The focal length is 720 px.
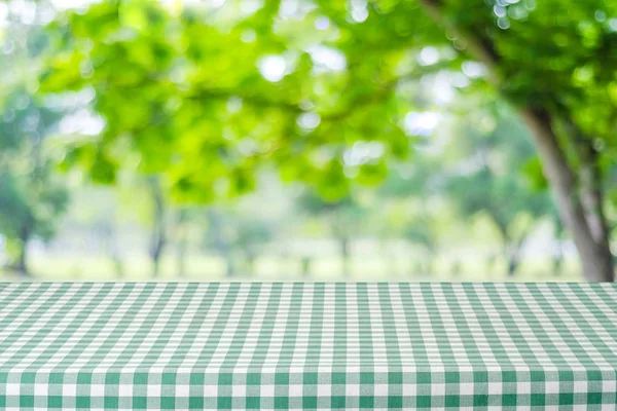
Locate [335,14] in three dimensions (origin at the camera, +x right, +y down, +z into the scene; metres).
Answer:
(0.12, -0.82, 3.11)

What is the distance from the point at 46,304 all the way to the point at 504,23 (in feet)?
7.59

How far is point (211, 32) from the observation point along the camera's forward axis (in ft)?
10.3

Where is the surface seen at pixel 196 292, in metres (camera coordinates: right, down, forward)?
(-0.13, 0.10, 0.81)

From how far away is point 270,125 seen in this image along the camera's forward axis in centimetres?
346

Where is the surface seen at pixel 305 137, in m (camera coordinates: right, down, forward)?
(-0.01, -0.31, 3.24)

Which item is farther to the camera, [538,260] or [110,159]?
[538,260]

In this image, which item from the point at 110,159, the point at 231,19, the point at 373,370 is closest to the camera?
the point at 373,370

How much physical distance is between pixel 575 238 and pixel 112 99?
1.87 meters

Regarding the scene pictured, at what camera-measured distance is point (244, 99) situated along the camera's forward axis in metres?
3.07

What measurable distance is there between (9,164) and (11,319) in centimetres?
1077

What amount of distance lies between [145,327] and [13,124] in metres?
10.8

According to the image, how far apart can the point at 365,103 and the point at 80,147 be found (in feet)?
4.11

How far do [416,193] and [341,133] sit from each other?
803 centimetres

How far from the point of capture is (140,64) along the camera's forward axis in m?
2.93

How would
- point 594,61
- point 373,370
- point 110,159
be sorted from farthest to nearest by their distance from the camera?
1. point 110,159
2. point 594,61
3. point 373,370

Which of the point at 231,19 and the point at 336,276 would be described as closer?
the point at 231,19

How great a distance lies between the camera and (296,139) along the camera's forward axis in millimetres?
3297

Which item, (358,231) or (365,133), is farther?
(358,231)

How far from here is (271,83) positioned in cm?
326

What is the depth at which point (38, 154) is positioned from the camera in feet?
35.1

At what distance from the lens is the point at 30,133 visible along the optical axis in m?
10.6

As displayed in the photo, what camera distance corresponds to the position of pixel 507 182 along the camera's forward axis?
10.8m
